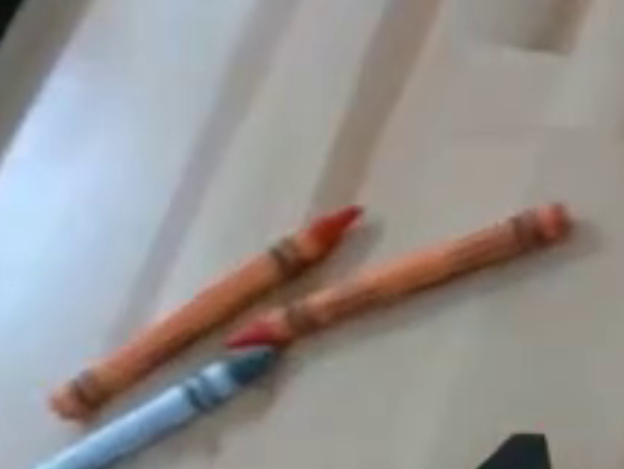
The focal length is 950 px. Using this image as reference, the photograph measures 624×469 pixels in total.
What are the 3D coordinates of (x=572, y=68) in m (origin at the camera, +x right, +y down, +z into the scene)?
(0.071, -0.046, 0.255)

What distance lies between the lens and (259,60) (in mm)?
299

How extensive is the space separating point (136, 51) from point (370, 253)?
0.11 metres

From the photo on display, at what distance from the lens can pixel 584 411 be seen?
21.1 centimetres

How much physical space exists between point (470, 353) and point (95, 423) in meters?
0.10

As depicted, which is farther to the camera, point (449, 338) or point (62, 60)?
point (62, 60)

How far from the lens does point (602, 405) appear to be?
0.690 feet

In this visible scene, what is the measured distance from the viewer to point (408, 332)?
0.783 feet

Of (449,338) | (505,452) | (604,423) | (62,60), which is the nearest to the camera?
(505,452)

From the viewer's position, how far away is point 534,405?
0.22 meters

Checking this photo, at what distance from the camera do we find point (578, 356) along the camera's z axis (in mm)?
218

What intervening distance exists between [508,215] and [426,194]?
2.4cm

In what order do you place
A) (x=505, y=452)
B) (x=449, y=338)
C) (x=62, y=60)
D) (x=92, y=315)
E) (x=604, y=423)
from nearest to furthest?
(x=505, y=452)
(x=604, y=423)
(x=449, y=338)
(x=92, y=315)
(x=62, y=60)

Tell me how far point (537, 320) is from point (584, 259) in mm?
20

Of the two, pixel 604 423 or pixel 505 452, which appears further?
pixel 604 423

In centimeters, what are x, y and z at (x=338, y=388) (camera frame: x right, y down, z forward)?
(0.7, 3.8, 23.9)

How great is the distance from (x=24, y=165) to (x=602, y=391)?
18.9 centimetres

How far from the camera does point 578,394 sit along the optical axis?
214 mm

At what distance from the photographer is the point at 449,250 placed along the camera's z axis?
0.24m

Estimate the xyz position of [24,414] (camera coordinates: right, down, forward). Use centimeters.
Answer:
(-7.3, 4.8, 27.2)

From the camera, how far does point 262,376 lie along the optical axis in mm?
250

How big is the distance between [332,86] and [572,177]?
0.258 ft

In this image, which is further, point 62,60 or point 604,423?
point 62,60
